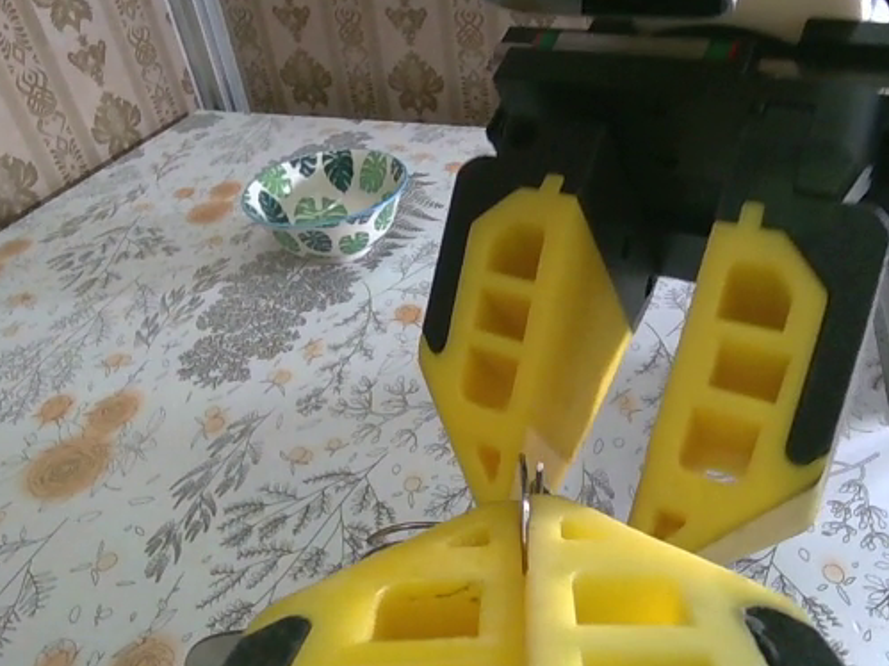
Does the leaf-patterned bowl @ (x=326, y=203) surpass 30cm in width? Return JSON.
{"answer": false}

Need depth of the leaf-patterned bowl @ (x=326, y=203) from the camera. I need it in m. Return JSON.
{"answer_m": 0.568}

